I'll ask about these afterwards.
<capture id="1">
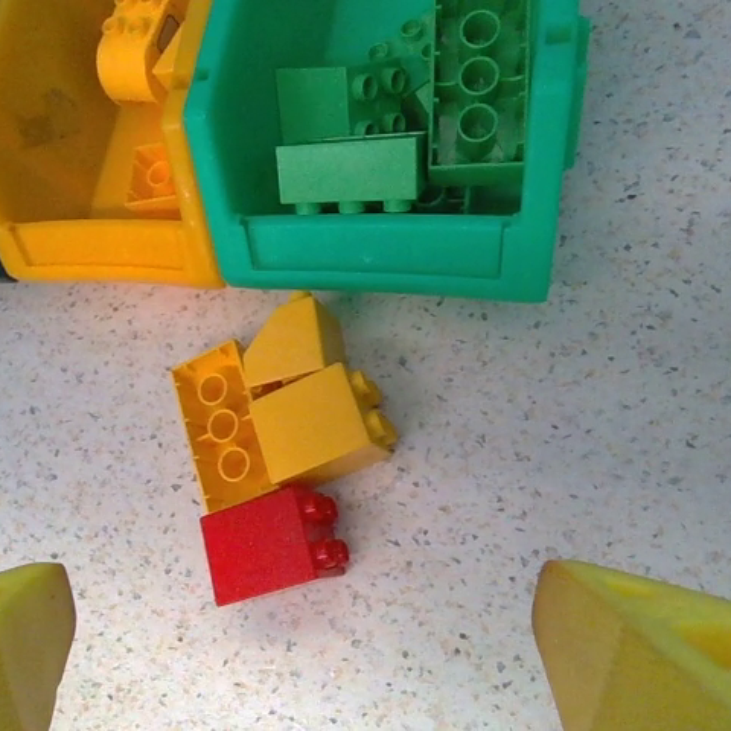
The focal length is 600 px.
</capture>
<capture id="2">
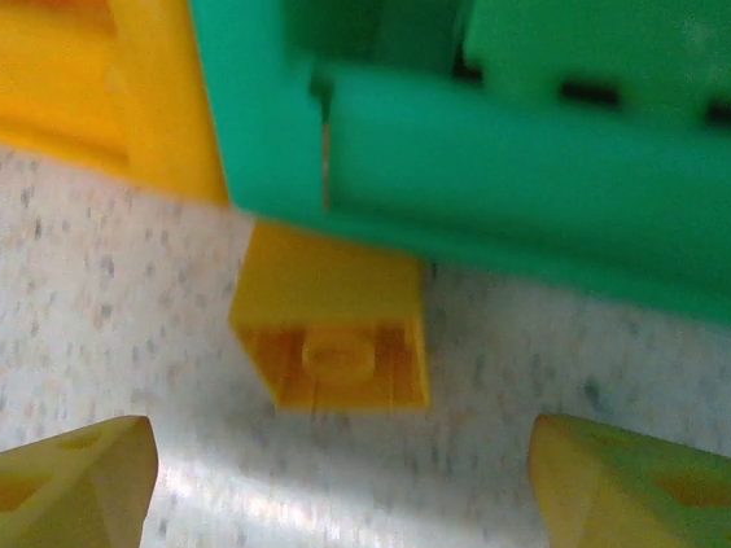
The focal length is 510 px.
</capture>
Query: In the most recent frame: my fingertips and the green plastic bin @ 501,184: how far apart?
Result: 2.2 inches
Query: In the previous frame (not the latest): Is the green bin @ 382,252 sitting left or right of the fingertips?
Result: right
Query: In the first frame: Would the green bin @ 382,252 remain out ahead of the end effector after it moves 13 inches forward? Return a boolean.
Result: false
